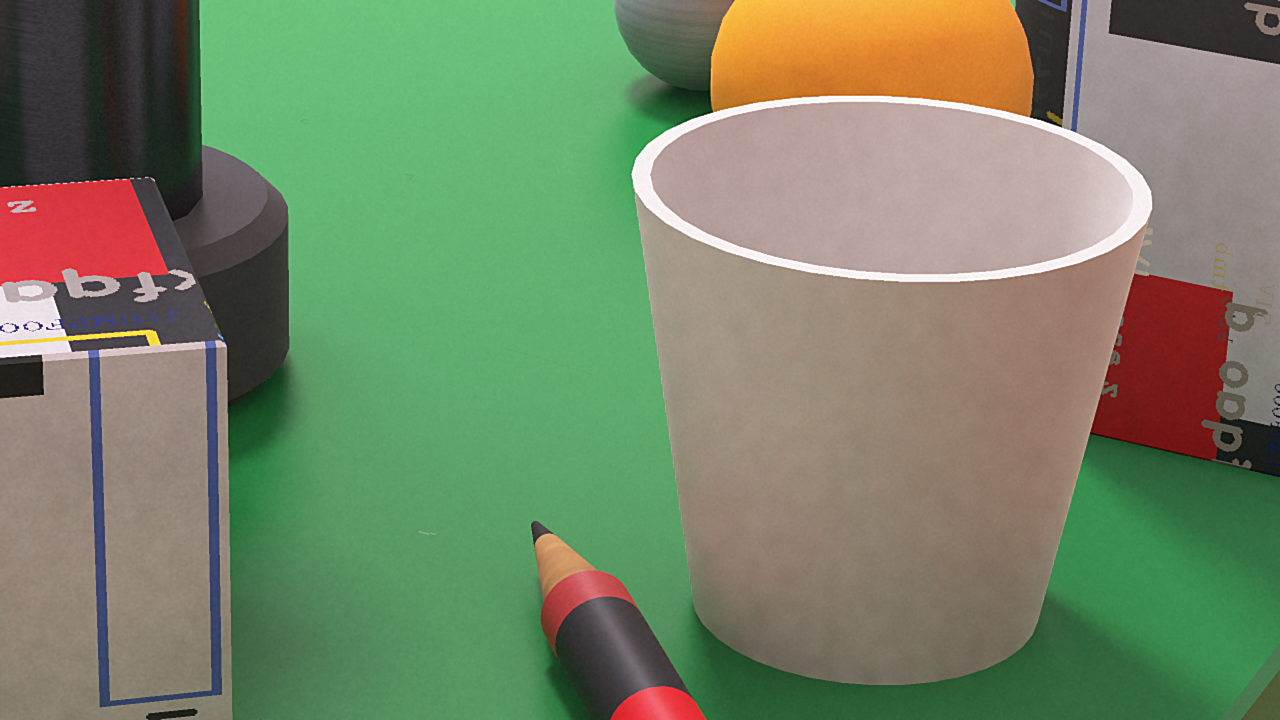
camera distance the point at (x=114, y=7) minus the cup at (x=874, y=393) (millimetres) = 91
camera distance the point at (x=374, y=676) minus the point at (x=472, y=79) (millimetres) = -273
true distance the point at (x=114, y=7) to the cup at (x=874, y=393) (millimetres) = 175
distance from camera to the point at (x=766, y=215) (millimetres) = 638
